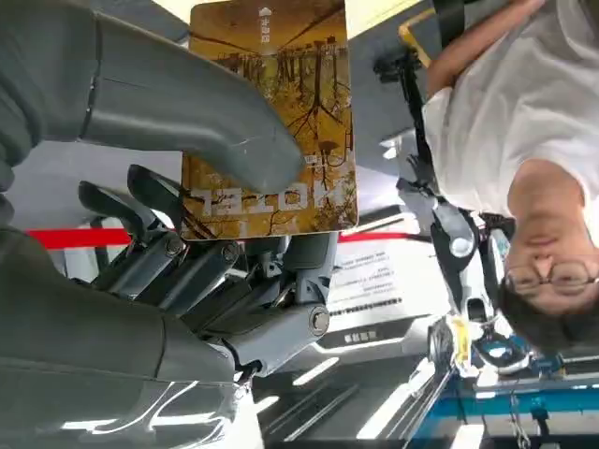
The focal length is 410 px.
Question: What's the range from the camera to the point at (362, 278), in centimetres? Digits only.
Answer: 713.3

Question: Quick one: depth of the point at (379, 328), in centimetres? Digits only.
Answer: 694.2

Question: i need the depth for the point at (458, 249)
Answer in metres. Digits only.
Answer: 1.740

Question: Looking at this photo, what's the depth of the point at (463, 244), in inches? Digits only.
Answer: 67.9

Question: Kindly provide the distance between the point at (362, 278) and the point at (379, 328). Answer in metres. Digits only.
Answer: 0.903

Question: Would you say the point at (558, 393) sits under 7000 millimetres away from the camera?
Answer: yes

